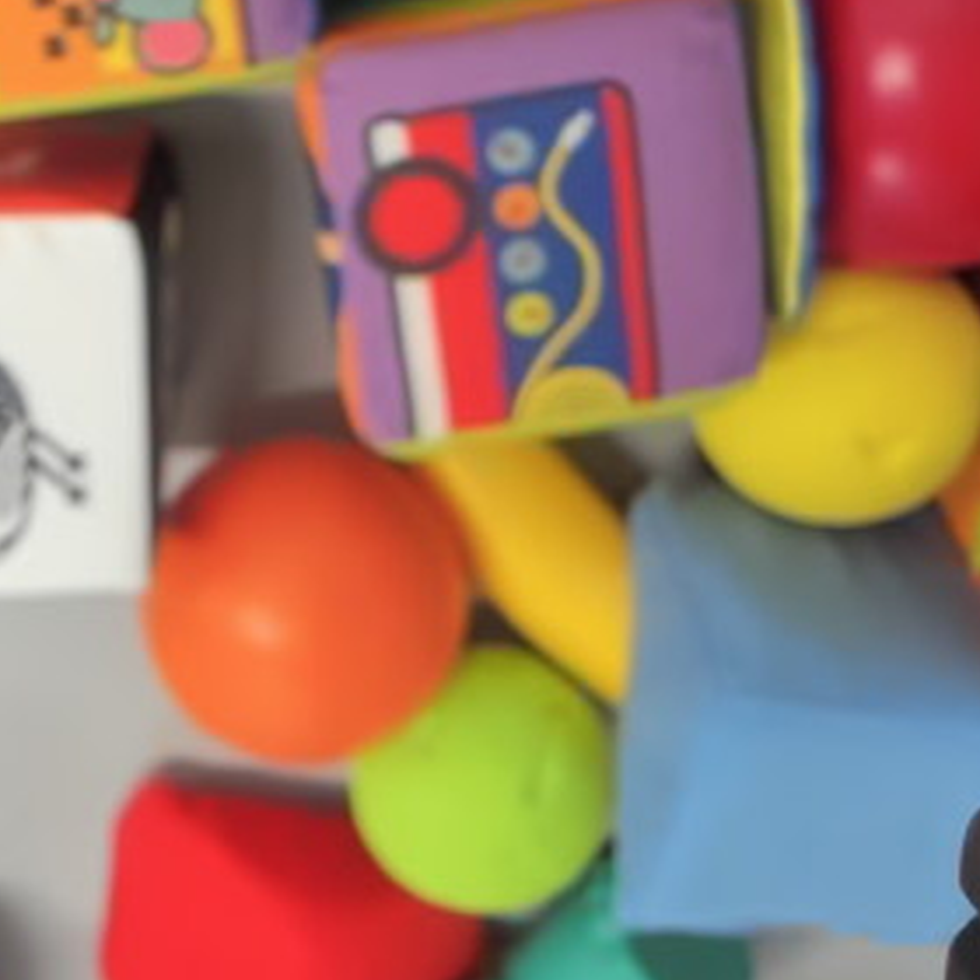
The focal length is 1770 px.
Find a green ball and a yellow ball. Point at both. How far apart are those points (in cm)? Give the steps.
Green ball: pixel (481, 806), depth ≈ 39.0 cm
Yellow ball: pixel (862, 414), depth ≈ 35.7 cm
Gap across the image ≈ 11.3 cm
Depth gap = 39.0 − 35.7 = 3.3 cm
Straight-line distance = √(gap across the image² + depth gap²) = √(11.3² + 3.3²) = 11.8 cm
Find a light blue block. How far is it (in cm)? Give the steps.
Location: (831, 705)
Edges: (825, 926), (847, 535)
Size in pixels = √((847 − 825)² + (926 − 535)²) = 392 px
Physical size ≈ 8.1 cm
Distance = focal length × physical size ÷ size in pixels = 1770 × 8.1 ÷ 392 = 36.6 cm
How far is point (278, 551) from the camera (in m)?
0.36
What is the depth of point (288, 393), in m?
0.41
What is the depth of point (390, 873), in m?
0.42
